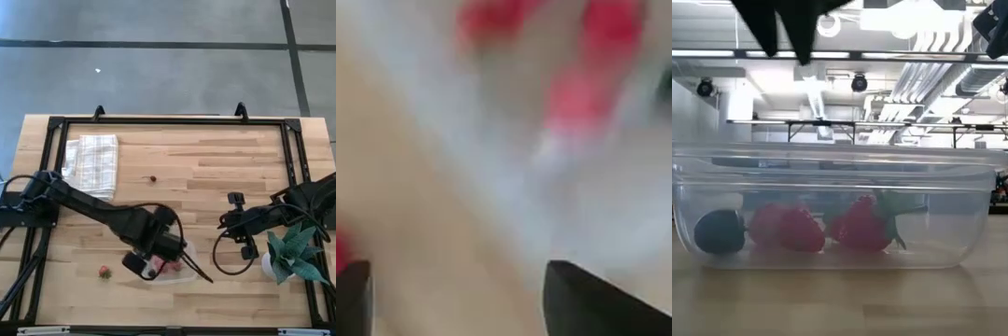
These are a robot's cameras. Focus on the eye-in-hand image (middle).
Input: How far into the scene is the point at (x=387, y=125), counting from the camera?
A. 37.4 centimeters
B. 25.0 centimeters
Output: B
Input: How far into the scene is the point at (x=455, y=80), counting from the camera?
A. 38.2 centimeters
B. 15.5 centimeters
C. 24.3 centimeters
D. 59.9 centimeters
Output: C
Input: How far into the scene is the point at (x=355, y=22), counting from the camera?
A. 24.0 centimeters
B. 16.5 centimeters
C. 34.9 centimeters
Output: A
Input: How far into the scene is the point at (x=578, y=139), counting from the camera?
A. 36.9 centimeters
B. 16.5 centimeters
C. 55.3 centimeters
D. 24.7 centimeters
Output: D
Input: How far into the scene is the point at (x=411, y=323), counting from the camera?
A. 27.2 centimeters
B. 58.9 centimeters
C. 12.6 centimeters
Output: A
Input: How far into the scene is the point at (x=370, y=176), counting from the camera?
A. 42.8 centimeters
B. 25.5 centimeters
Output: B
